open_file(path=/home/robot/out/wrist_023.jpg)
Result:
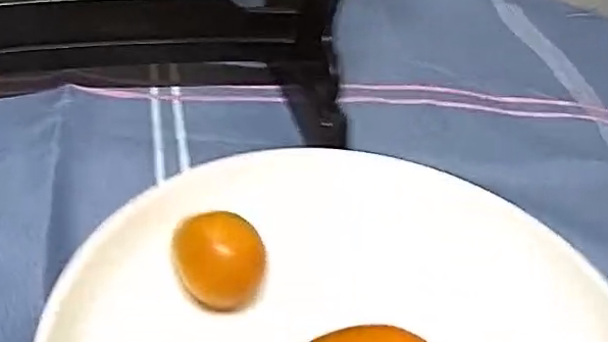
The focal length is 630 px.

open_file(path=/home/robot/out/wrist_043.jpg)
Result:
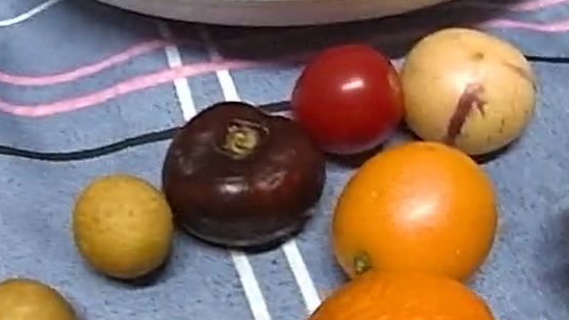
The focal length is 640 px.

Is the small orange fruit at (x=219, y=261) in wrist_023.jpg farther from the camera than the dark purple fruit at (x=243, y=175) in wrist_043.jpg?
Yep
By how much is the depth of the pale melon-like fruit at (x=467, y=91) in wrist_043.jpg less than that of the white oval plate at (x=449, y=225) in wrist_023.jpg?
13 centimetres
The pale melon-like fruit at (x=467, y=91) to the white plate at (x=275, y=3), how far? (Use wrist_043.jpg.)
6 centimetres
